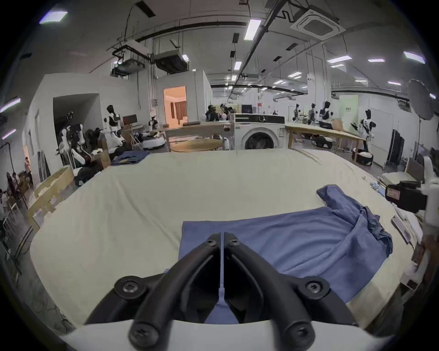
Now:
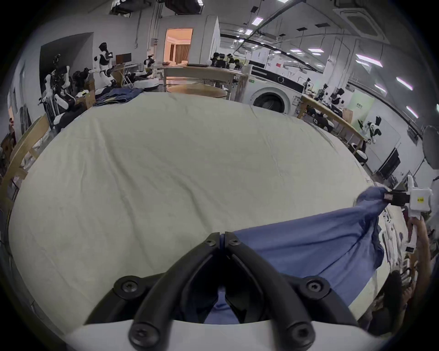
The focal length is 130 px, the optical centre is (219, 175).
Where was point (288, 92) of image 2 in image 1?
[272, 127]
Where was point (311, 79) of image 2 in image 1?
[300, 104]
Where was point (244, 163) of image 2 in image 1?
[220, 197]
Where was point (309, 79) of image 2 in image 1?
[297, 105]
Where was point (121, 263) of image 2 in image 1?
[131, 258]
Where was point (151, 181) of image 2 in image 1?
[155, 214]
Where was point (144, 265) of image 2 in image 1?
[145, 259]
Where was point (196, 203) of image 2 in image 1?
[182, 225]
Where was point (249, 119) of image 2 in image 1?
[233, 163]
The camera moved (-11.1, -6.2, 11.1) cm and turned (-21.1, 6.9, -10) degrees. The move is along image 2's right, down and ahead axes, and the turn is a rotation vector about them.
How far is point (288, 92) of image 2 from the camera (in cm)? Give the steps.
Match in image 1: (272, 127)
Lens distortion: too large to triangulate
Depth by eye ≈ 98.9 cm
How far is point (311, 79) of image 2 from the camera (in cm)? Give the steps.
Match in image 1: (300, 104)
Lens distortion: too large to triangulate
Depth by eye ≈ 410.3 cm
